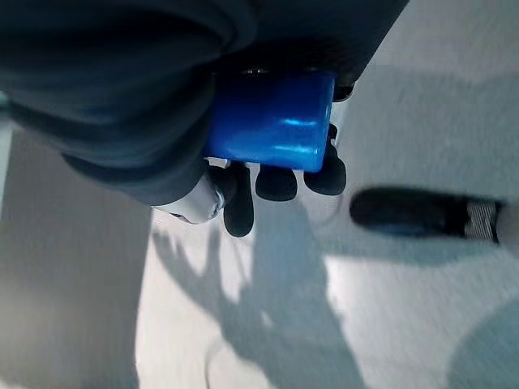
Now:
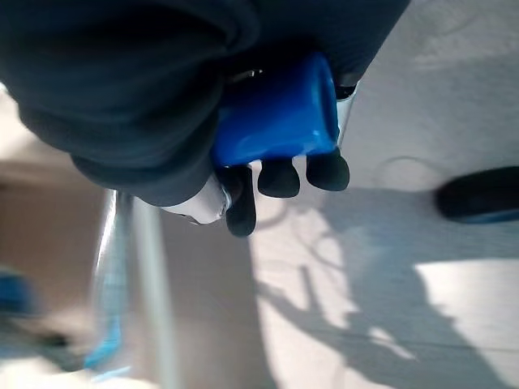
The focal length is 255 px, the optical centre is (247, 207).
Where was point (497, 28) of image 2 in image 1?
[452, 61]
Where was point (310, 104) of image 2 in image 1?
moved
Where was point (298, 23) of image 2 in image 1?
on the gripper
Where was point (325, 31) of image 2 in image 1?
on the gripper
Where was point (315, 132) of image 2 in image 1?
moved
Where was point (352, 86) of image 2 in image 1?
on the gripper
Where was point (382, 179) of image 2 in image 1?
hidden
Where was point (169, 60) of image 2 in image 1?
on the gripper
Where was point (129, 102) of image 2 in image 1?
on the gripper
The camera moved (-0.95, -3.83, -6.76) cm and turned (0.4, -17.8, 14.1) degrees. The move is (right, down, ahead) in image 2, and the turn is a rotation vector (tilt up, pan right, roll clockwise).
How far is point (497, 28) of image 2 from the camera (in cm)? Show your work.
Match in image 1: (452, 61)
Lens distortion: too large to triangulate
Estimated depth ≈ 32.4 cm
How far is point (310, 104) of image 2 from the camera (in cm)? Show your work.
Match in image 1: it moved, so can't triangulate
Estimated depth ≈ 8.7 cm
